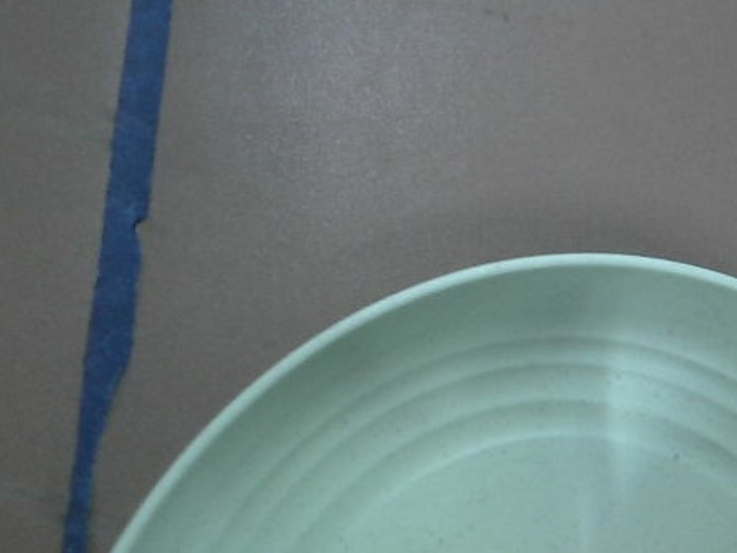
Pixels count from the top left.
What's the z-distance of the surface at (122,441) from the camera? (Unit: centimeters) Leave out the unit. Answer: 17.7
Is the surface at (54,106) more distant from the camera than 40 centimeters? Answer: Nope
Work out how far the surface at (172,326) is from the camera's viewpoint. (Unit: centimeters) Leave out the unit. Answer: 18.3
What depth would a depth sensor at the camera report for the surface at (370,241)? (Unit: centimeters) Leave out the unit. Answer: 19.5
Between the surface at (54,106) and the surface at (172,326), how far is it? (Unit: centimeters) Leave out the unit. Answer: 6.1
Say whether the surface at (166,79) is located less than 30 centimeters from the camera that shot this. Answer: Yep
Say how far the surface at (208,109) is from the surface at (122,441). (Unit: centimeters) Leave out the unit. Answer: 8.3
